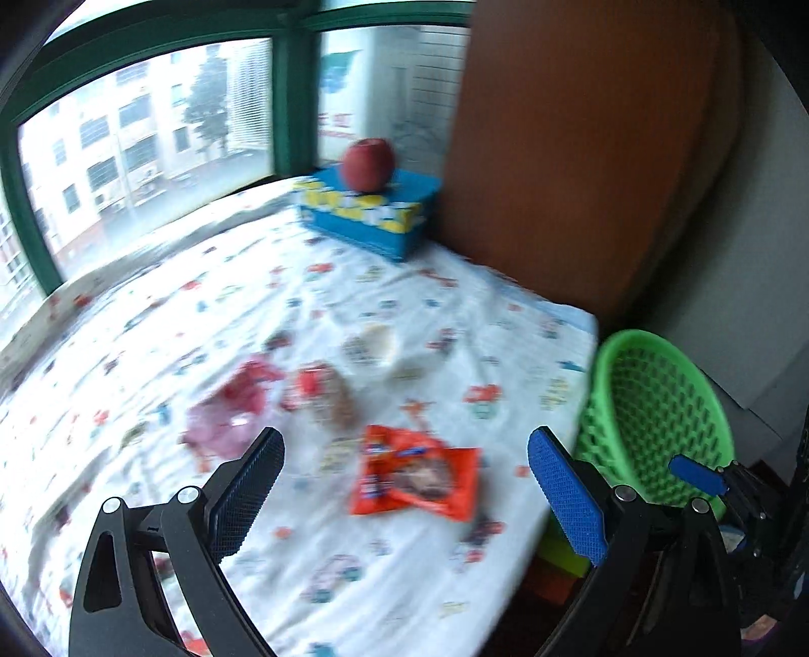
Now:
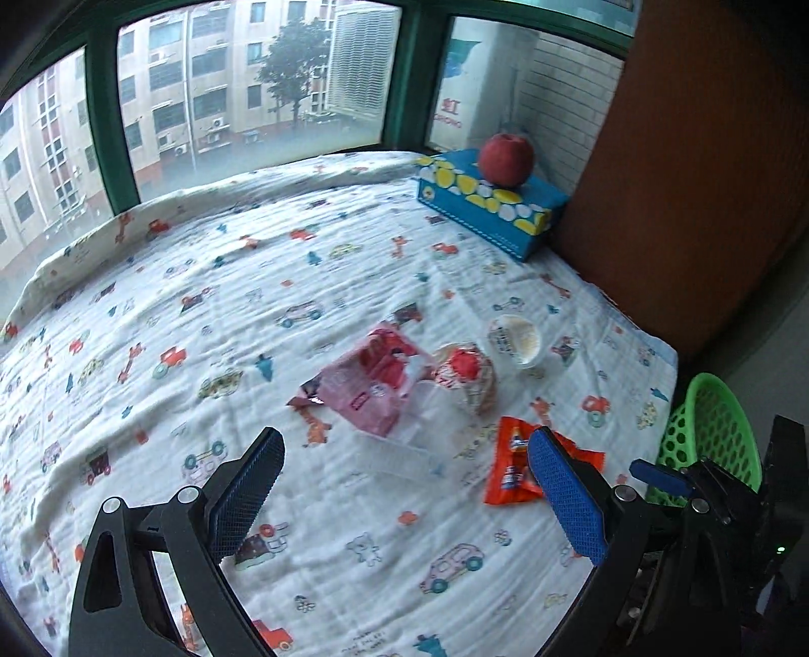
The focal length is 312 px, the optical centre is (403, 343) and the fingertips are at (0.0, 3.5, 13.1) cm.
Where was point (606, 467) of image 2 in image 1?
[495, 460]
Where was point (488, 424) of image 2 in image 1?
[355, 436]
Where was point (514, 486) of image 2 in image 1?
[379, 495]
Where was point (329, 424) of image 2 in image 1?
[214, 455]
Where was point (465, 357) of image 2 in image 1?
[308, 375]
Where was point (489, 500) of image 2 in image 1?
[356, 510]
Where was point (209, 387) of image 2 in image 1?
[126, 438]
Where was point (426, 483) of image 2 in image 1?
[295, 499]
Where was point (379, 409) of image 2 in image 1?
[236, 436]
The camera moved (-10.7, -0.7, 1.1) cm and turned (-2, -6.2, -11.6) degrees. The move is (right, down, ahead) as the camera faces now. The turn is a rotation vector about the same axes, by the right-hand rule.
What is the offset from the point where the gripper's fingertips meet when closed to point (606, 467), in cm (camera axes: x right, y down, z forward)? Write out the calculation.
Same point in image 1: (495, 460)
Lens distortion: too large to triangulate
Estimated depth ≈ 24.2 cm
Right of the camera ≈ 20.0 cm
Down from the camera ≈ 12.2 cm
Offset = (right, down, depth) - fingertips = (20.0, 12.2, 24.2) - (0.0, 3.5, 13.1) = (20.0, 8.7, 11.1) cm
Between the fingers? no
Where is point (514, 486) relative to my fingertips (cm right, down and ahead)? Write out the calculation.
Same point in image 1: (379, 495)
Lens distortion: too large to triangulate
Estimated depth ≈ 21.9 cm
Right of the camera ≈ 8.9 cm
Down from the camera ≈ 11.4 cm
Offset = (right, down, depth) - fingertips = (8.9, 11.4, 21.9) - (0.0, 3.5, 13.1) = (8.9, 7.9, 8.8) cm
Between the fingers? no
